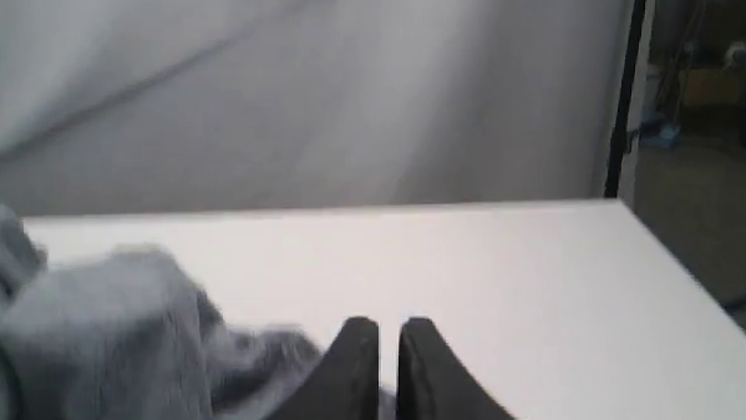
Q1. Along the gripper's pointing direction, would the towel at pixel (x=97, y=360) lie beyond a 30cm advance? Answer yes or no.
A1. no

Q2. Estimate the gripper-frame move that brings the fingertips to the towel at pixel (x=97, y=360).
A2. left 16.4cm / down 12.7cm / forward 21.0cm

